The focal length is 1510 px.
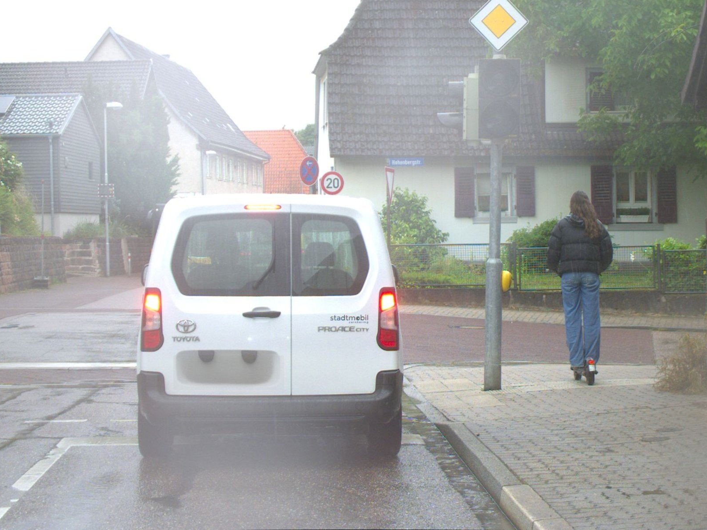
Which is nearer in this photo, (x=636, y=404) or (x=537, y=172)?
(x=636, y=404)

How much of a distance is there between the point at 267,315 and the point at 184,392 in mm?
733

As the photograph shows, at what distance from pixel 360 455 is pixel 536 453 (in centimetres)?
116

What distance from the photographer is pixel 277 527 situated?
31.7ft

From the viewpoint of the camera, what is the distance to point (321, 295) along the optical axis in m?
9.77

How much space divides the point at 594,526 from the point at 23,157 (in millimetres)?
39062

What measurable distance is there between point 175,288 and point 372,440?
1.62 meters

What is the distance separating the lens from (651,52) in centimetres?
3135

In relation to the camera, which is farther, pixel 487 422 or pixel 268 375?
pixel 487 422

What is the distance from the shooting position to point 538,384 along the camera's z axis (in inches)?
585

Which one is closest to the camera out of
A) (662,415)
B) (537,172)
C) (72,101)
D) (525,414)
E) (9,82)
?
(662,415)

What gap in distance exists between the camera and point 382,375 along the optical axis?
32.1 ft

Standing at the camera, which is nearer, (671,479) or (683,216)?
(671,479)

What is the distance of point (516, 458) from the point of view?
9.68 m

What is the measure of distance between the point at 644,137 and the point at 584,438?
2686 cm

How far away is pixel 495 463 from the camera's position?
9578mm

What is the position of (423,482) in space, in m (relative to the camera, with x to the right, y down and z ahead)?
(0.44, 1.35, 9.48)

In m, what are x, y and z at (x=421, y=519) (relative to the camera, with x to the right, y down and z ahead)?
(0.43, 1.60, 9.62)

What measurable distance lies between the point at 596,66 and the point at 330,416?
30603mm

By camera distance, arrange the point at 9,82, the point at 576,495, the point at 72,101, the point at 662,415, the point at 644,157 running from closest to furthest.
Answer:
the point at 576,495, the point at 662,415, the point at 644,157, the point at 72,101, the point at 9,82

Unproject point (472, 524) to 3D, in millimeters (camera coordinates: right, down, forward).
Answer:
(638, 1384, 8138)

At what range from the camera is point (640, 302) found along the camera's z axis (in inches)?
1098

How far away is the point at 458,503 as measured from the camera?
28.9 feet
